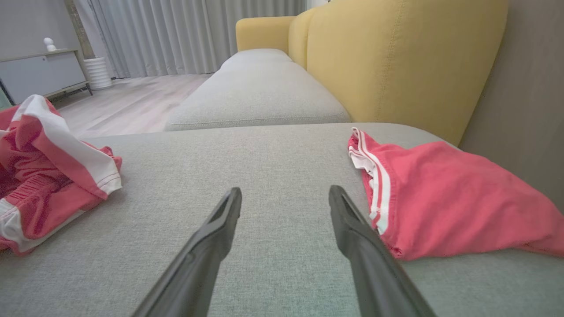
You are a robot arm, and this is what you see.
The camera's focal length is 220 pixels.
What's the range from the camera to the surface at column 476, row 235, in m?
Somewhere near 0.180 m.

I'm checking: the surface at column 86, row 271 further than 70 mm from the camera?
Yep

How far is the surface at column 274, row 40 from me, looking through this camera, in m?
Maybe 2.513 m.

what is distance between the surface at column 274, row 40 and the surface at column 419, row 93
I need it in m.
That's roughly 2.442 m.

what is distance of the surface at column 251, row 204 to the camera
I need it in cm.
I'd estimate 23.2 cm.

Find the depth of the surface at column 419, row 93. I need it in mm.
545 mm from the camera.

